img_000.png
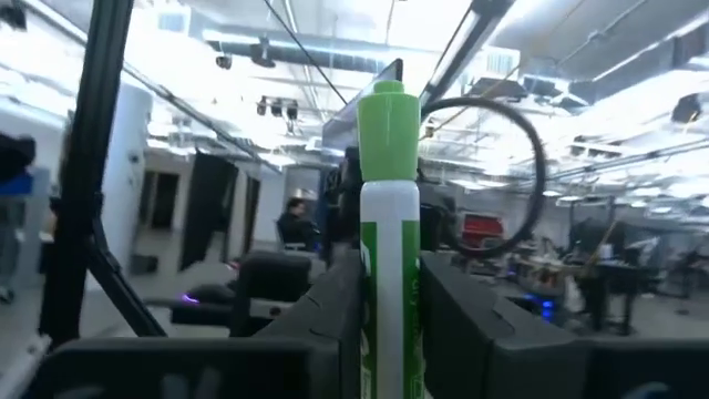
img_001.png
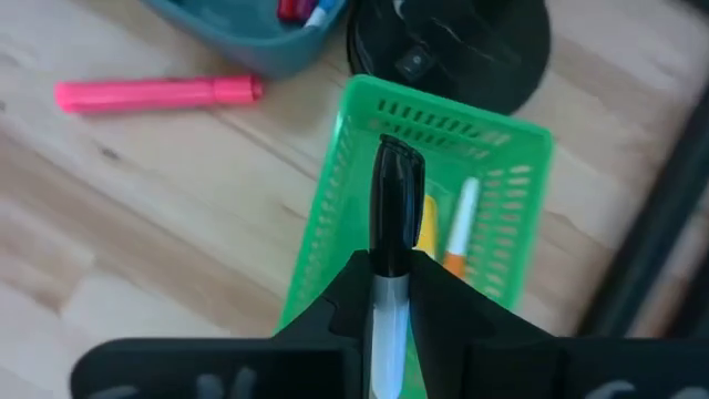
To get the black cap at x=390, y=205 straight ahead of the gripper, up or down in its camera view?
up
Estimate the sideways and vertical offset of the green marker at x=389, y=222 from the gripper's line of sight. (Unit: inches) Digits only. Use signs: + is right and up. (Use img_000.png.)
-0.1, 0.7
